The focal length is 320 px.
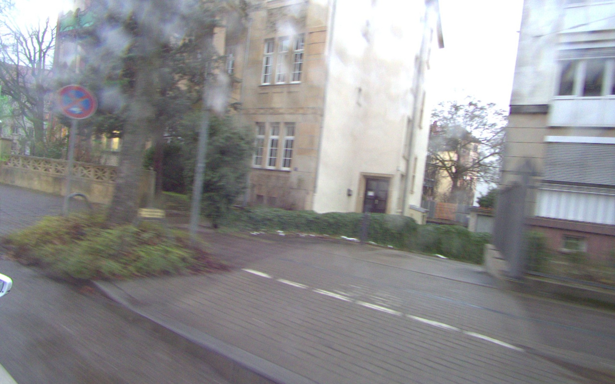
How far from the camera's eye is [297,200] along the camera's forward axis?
14.7 m

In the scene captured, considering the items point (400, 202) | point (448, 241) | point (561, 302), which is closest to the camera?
point (561, 302)

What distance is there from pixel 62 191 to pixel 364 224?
12127 millimetres

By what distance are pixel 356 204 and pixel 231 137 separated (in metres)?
12.3

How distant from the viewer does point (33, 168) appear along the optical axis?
13821 millimetres

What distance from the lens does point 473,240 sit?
17.2m

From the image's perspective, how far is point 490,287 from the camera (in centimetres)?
594

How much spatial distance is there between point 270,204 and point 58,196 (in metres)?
8.29

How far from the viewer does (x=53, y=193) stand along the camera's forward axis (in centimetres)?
1296

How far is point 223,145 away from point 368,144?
41.6 ft

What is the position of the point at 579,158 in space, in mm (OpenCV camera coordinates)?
(8760, -1317, 10216)

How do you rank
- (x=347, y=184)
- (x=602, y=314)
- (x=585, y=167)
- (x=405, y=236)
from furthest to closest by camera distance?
(x=347, y=184) → (x=405, y=236) → (x=585, y=167) → (x=602, y=314)

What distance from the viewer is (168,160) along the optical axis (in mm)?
14628

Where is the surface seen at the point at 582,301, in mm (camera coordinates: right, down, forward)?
(4701, 1668, 5429)

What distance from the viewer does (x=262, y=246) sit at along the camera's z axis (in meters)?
7.43

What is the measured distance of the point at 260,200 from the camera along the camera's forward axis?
533 inches

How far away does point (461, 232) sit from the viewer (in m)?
16.6

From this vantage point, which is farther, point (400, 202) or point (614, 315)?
point (400, 202)

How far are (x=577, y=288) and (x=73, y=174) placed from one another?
51.6 ft

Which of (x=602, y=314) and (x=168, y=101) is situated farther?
(x=168, y=101)

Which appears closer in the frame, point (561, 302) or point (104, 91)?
point (561, 302)

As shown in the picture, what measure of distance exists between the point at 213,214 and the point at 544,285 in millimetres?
7678

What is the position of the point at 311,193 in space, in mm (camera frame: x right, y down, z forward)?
(120, -321, 14587)
